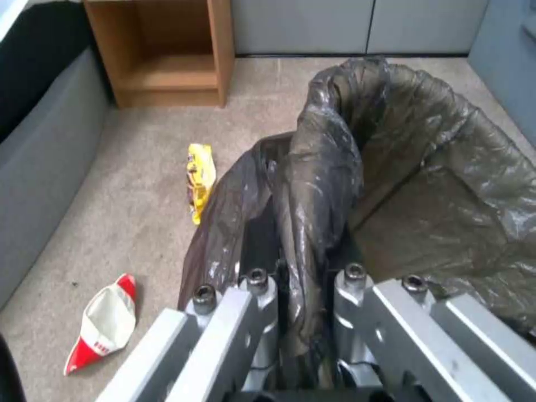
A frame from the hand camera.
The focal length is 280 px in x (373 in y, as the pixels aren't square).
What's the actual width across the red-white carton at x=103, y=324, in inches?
3.8 inches

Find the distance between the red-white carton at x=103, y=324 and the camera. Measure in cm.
55.2 centimetres

